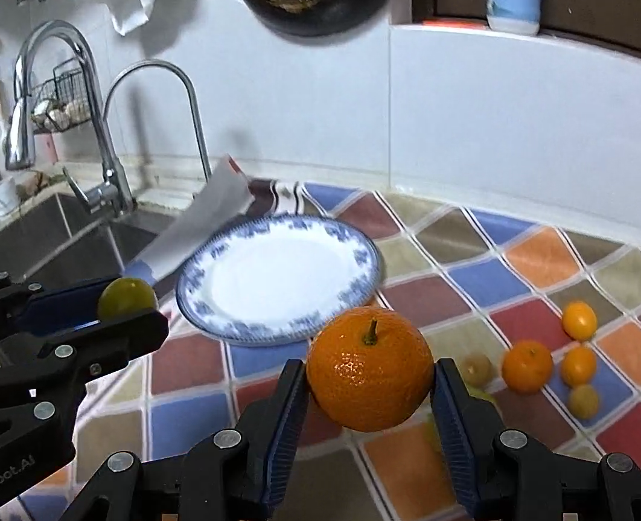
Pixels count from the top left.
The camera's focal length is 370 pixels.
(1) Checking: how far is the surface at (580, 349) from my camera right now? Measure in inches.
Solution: 9.2 in
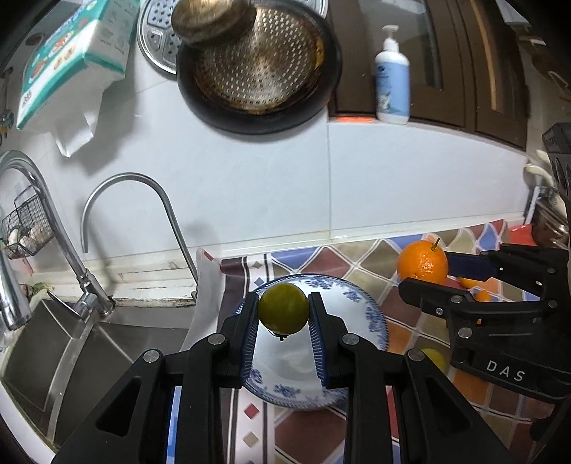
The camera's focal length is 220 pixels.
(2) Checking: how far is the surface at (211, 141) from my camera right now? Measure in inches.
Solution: 11.4 in
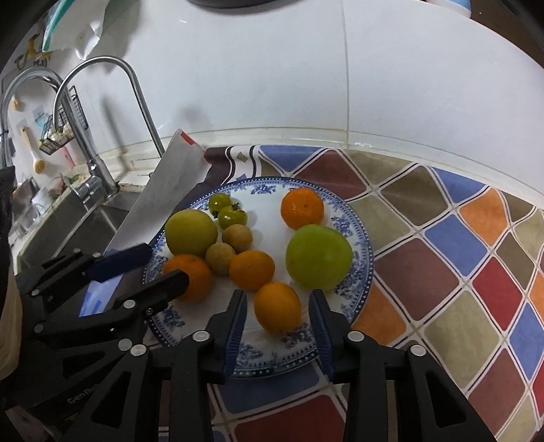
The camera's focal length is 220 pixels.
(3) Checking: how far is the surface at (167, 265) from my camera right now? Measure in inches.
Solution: 6.0 in
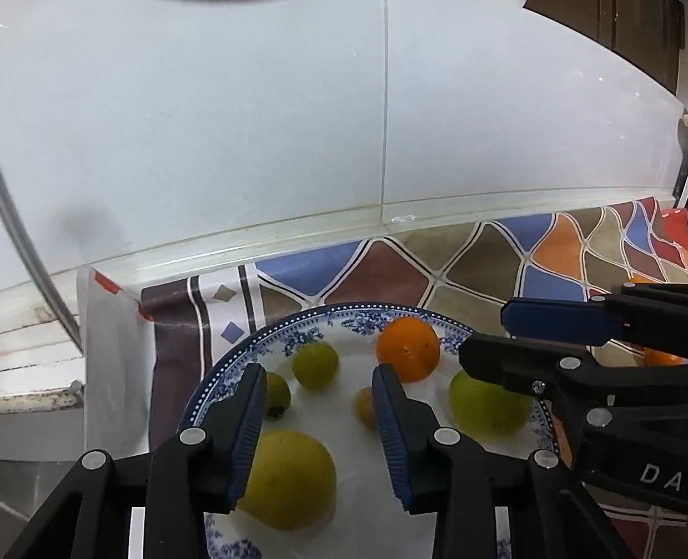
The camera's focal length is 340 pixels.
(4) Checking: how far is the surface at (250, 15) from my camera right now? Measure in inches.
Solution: 6.1 in
